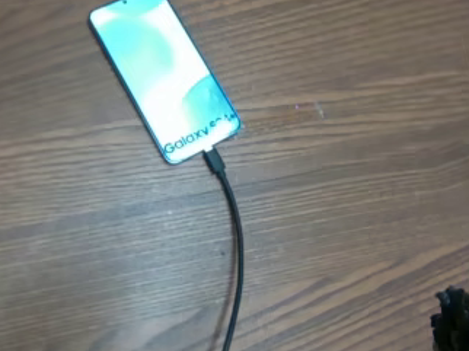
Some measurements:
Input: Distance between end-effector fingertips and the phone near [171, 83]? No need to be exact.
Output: About 33 cm.
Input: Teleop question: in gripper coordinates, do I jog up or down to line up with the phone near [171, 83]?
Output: Down.
